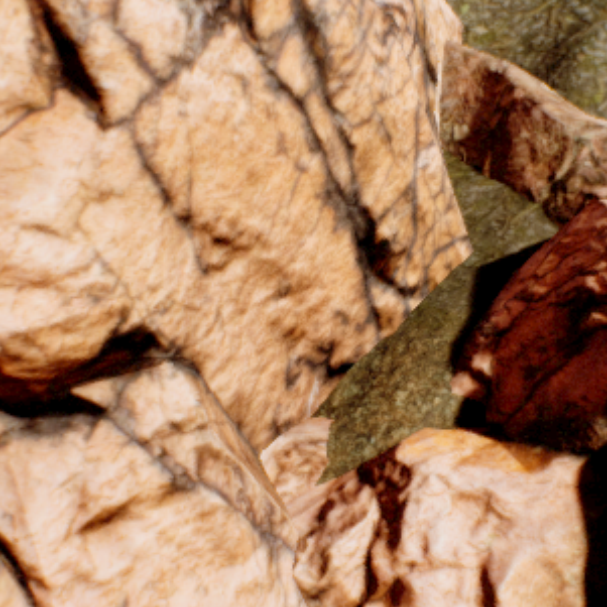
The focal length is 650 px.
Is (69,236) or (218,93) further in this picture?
(218,93)

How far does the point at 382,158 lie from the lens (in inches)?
658

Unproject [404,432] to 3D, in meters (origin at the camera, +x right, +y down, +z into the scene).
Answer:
(2.79, 3.45, 17.10)

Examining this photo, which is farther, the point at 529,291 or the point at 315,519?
the point at 529,291

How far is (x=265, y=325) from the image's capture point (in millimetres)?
15776

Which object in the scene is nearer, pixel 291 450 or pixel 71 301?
pixel 71 301

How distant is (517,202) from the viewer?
2238 cm

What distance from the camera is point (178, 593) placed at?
13108 millimetres

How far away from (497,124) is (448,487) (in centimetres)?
1548

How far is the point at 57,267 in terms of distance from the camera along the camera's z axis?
11.4 metres

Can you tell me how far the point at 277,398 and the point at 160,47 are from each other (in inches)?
348

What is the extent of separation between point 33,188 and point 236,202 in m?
3.94

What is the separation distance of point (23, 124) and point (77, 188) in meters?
1.30

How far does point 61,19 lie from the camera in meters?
11.4

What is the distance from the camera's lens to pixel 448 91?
26452 millimetres

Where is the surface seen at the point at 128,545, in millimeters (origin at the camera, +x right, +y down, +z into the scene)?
(-3193, 4579, 12980)

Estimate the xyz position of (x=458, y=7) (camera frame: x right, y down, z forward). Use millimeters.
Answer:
(7616, -14358, 30275)

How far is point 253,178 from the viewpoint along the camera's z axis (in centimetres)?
1389

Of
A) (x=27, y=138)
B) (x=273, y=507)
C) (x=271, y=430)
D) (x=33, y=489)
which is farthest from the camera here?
(x=271, y=430)

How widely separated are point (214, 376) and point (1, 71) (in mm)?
6959

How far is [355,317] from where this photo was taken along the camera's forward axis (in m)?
18.5

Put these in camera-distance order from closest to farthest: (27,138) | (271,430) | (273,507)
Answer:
(27,138) < (273,507) < (271,430)

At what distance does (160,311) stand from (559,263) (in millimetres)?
10828
